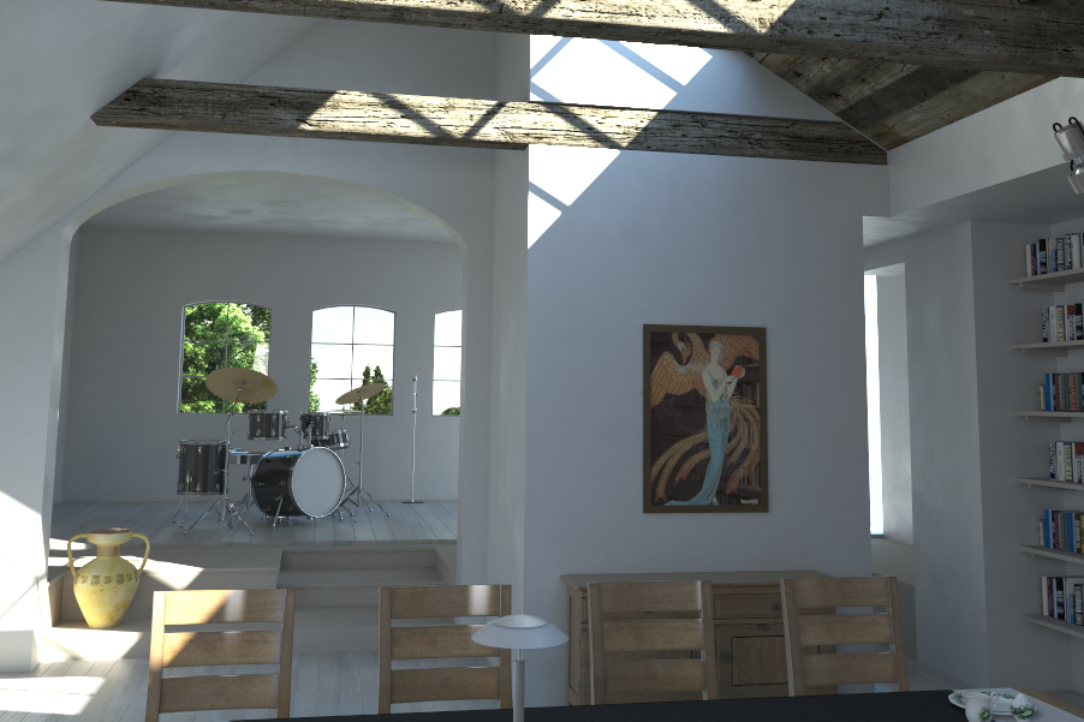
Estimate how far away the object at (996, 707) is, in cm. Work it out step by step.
Endpoints: (949, 701), (1037, 701)
Actual size ~ 26.6 cm
Size in pixels = 1037 - 949 = 88 px
Focal length ~ 1070 px
Distance = focal length * actual size / size in pixels = 1070 * 26.6 / 88 = 323.4 cm
